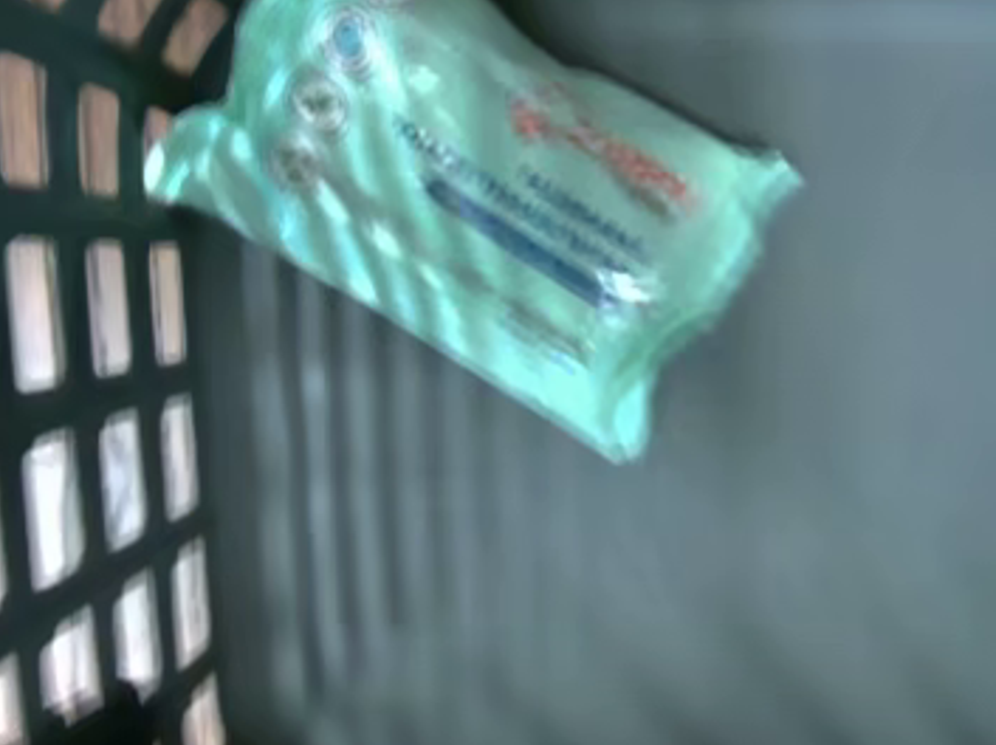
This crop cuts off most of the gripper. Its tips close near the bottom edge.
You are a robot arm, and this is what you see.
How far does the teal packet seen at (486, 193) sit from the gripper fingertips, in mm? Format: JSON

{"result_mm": 137}

